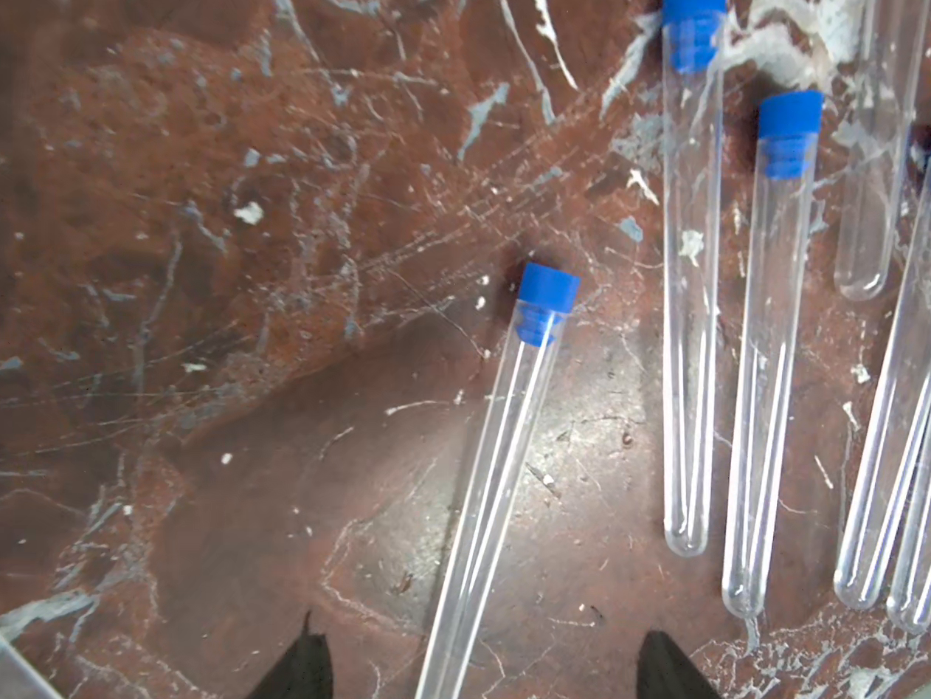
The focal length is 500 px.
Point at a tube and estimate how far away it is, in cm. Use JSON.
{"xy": [791, 114], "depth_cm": 13.6}
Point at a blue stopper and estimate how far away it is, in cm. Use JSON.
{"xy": [551, 286], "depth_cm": 13.4}
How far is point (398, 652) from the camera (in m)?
0.167
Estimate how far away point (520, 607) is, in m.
0.172
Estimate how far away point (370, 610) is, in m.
0.162
